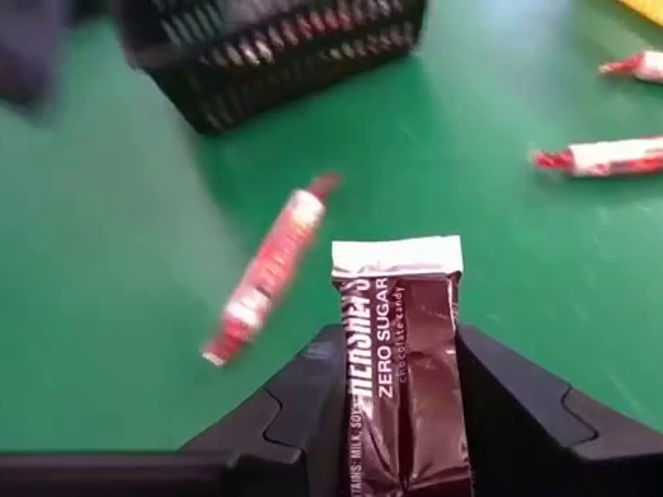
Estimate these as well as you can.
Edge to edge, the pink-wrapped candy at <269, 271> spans 1.8 cm.
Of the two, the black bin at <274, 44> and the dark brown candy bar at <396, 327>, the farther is the black bin.
